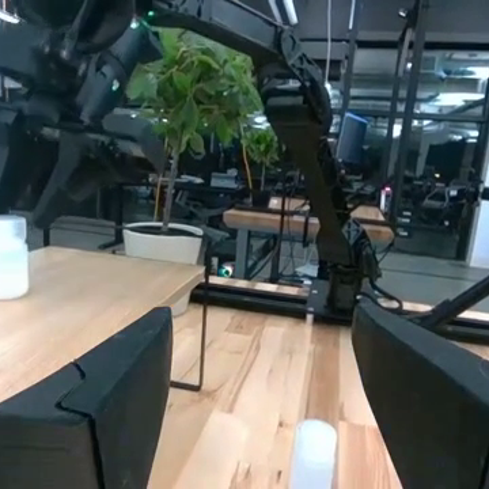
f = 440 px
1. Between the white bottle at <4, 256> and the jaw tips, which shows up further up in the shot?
the white bottle at <4, 256>
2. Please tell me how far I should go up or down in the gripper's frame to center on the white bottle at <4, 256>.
60 mm down
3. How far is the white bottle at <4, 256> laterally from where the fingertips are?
172 mm left
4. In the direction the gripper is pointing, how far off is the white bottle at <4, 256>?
206 mm
